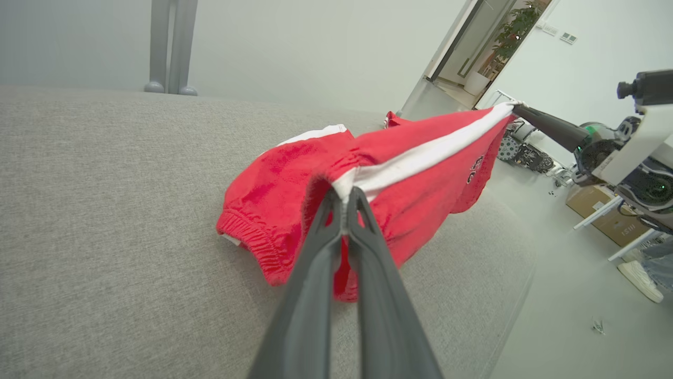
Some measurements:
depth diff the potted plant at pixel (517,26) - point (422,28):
2490 mm
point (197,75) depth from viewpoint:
622 mm
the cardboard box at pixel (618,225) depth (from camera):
1856 mm
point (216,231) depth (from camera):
208 mm
